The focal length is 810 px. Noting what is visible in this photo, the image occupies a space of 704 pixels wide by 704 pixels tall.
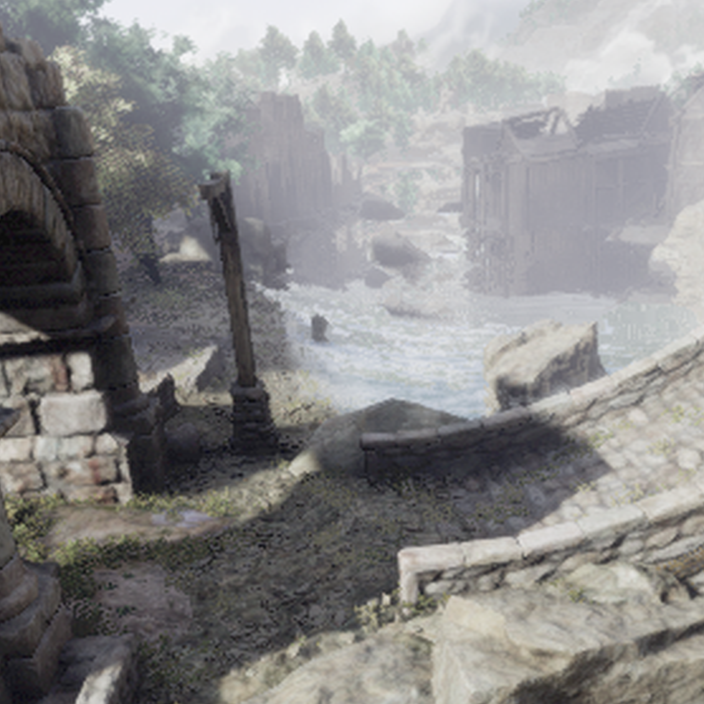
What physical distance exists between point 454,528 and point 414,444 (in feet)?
6.58

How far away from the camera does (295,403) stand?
18498 millimetres

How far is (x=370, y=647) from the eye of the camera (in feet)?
27.4

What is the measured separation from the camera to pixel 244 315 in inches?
553

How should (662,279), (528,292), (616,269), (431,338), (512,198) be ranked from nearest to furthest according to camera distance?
1. (431,338)
2. (662,279)
3. (528,292)
4. (616,269)
5. (512,198)

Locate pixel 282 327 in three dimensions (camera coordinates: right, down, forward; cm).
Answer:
(-253, -72, 3038)

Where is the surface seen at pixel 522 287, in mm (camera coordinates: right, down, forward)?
(9446, -3311, 45050)

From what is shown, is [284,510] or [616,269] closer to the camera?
[284,510]

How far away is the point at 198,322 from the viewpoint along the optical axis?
29501 millimetres

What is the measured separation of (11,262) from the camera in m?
10.9

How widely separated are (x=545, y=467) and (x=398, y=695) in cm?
537

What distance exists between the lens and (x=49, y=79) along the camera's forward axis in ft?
37.8

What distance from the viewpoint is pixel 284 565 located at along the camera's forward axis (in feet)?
33.6

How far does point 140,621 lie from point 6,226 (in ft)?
16.6

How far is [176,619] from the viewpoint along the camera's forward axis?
9.14 meters

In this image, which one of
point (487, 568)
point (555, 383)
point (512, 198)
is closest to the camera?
point (487, 568)

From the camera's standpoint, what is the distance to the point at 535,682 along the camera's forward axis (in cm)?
700

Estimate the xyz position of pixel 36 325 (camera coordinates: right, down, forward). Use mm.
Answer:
(-4338, -299, 11481)

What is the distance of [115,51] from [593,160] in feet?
142

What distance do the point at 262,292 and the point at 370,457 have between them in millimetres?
28390

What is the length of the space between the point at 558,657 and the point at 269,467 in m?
7.53

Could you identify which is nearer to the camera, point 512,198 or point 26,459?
point 26,459

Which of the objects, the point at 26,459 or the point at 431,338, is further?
the point at 431,338
